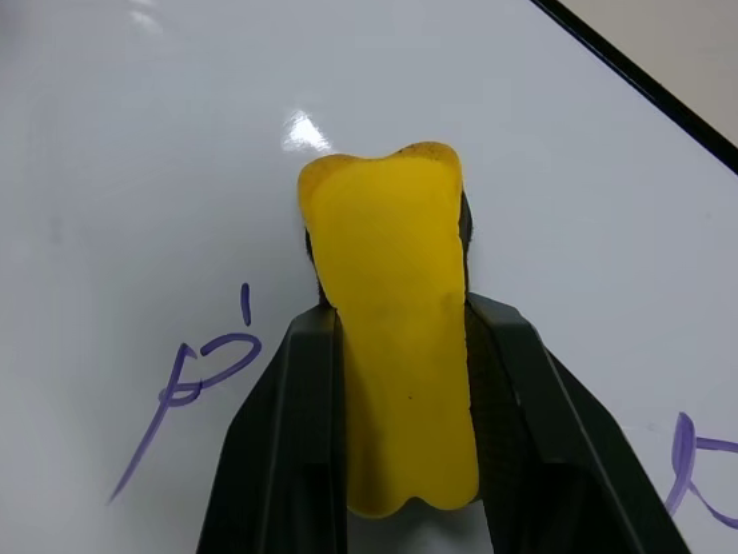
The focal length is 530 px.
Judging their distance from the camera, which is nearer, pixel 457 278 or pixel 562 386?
pixel 562 386

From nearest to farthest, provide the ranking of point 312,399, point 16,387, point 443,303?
1. point 312,399
2. point 443,303
3. point 16,387

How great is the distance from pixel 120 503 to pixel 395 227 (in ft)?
0.295

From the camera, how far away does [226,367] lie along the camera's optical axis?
4.97 inches

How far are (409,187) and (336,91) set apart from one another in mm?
54

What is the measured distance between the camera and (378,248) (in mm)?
100

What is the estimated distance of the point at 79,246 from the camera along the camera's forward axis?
139 mm

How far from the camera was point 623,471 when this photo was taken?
6.4 cm

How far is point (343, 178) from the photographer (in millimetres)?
105

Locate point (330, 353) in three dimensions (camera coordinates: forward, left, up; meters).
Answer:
(0.080, 0.006, -0.012)

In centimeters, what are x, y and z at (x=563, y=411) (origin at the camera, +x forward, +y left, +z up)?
(6.8, -2.5, -1.7)

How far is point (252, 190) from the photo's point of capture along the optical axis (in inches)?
5.41

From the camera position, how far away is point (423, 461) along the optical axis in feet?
0.292

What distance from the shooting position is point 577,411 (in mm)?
69

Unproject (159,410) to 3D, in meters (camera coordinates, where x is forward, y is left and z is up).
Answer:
(0.125, 0.051, -0.032)

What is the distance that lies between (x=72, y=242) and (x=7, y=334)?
0.096 feet

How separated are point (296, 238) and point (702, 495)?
104 mm

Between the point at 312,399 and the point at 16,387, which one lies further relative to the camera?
the point at 16,387

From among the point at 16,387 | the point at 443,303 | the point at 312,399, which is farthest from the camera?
the point at 16,387

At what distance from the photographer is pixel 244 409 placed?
73mm

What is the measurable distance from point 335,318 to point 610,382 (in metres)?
0.065

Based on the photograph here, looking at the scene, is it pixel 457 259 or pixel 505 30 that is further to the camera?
pixel 505 30

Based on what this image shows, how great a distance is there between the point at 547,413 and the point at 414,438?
0.028 metres
